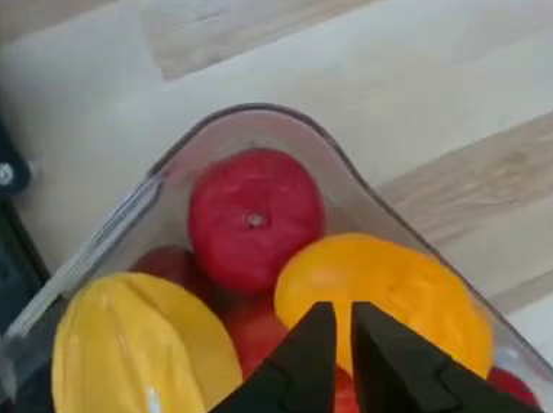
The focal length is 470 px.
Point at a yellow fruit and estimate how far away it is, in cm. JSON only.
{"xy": [134, 354], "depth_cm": 16.8}
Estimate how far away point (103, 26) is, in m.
0.23
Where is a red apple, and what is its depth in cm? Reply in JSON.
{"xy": [253, 218], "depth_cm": 19.4}
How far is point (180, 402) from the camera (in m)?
0.17
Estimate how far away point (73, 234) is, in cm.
24.8
